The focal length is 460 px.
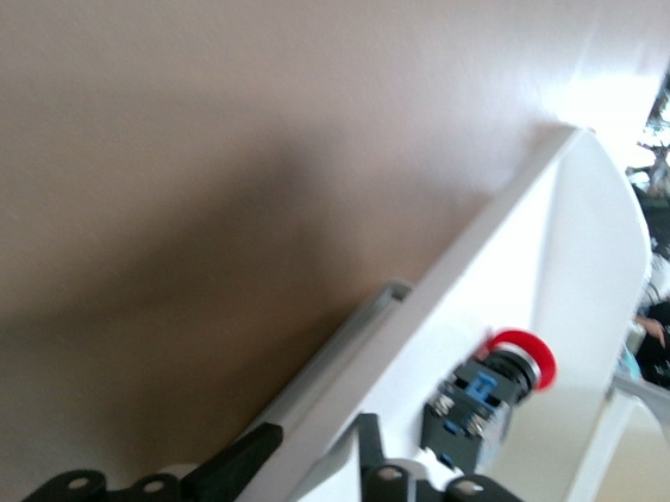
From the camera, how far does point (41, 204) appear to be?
19.5 centimetres

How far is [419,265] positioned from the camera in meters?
0.489

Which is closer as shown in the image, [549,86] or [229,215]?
[229,215]

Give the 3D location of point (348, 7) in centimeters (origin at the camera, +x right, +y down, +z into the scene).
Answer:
(0.8, -15.0, 28.7)

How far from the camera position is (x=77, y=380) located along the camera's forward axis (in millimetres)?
236

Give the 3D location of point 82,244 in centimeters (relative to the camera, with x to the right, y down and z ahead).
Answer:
(-11.6, -0.3, 21.4)

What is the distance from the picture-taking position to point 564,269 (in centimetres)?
31.4

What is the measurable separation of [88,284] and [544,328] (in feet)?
1.011

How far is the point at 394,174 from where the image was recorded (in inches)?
15.40

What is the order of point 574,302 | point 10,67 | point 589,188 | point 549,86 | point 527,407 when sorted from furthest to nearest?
point 549,86
point 527,407
point 574,302
point 589,188
point 10,67

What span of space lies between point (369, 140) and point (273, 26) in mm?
121

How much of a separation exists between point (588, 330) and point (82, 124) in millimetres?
345

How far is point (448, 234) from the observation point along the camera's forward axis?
519mm

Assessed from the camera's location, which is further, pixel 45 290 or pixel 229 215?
pixel 229 215

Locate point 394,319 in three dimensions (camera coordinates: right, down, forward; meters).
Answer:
(0.022, 0.025, 0.168)

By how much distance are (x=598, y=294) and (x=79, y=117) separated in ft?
1.079

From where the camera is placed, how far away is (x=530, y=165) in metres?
0.229

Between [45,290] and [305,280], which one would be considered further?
[305,280]

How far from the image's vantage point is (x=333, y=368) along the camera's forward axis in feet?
1.243

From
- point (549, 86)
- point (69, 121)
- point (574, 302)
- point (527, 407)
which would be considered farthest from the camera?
point (549, 86)

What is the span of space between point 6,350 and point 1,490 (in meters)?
0.078

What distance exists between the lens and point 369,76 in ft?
1.063

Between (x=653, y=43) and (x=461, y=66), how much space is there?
33.94 inches
